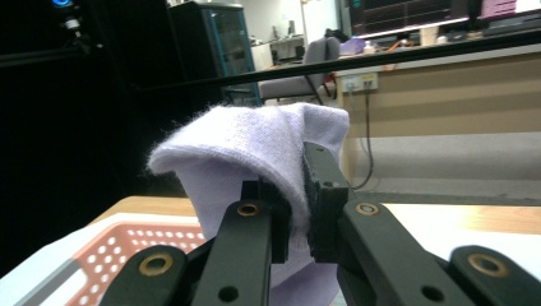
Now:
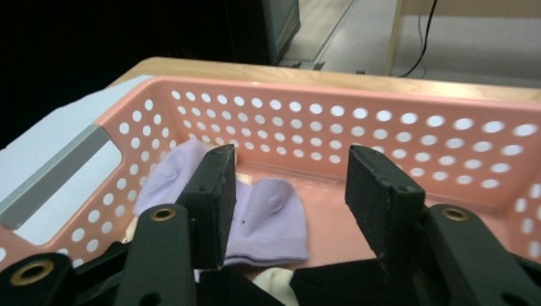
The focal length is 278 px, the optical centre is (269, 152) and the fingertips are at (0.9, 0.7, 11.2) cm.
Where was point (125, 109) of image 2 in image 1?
[94, 245]
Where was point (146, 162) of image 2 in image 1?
[104, 282]
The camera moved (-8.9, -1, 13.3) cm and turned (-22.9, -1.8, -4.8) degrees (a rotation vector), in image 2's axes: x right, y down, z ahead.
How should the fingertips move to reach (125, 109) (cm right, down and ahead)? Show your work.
In image 1: (94, 245)
Lens distortion: small, but the point shifts too little to triangulate reliably
Depth by eye ~ 21.1 cm
Right of the camera = (x - centre x) * depth / focal length = (125 - 269) * 21.1 / 278 = -10.9 cm
Down from the camera = (y - centre y) * depth / focal length = (109 - 152) * 21.1 / 278 = -3.3 cm
From the fingertips = (right, down, depth) - fingertips = (-10.9, -3.3, 21.1) - (0.9, 0.7, 11.2) = (-11.8, -4.0, 9.9) cm
Between the fingers? no
